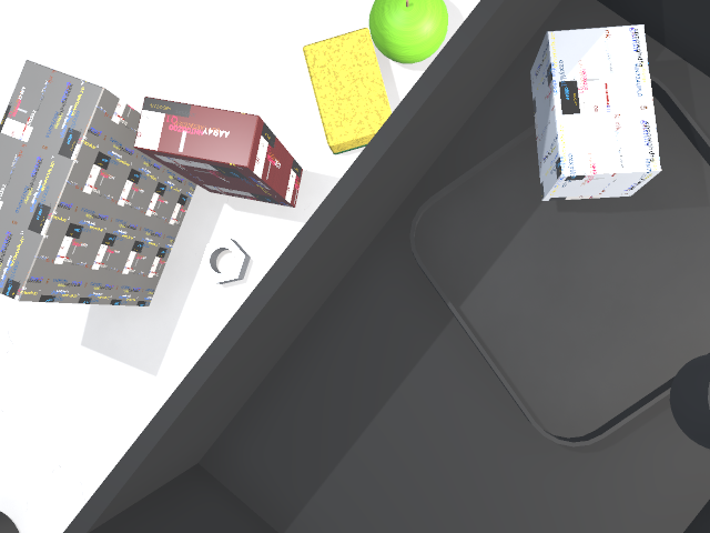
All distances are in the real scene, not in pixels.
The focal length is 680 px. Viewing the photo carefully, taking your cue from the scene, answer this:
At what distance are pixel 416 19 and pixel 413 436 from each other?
14.70 inches

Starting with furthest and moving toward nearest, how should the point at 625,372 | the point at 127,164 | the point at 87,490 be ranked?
the point at 87,490 > the point at 625,372 > the point at 127,164

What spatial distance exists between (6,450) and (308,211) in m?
0.38

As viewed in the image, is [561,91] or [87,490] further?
[87,490]

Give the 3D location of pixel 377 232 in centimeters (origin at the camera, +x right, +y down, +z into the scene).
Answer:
(2.1, -3.2, 63.9)

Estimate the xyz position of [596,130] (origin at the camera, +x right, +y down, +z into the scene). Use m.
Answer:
(0.186, -0.105, 0.526)

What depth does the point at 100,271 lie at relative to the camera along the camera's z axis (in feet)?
1.79

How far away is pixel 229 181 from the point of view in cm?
56.9

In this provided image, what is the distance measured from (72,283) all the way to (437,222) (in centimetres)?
32.0

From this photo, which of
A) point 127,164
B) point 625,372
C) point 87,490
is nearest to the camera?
point 127,164

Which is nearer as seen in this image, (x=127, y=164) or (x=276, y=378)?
(x=127, y=164)

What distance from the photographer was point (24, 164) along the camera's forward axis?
0.46 m

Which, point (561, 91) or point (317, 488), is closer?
point (561, 91)

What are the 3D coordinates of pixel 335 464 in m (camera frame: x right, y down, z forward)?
(-0.018, 0.184, 0.633)

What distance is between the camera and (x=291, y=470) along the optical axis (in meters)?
0.64

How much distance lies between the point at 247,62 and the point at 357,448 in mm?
388

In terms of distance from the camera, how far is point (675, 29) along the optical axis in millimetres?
598

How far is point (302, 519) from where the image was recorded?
2.075ft

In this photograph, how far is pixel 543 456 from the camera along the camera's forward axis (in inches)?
24.20

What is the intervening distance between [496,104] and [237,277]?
29.2cm

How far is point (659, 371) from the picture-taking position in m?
0.61

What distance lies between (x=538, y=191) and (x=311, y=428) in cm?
30.5

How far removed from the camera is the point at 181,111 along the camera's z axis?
1.607 ft
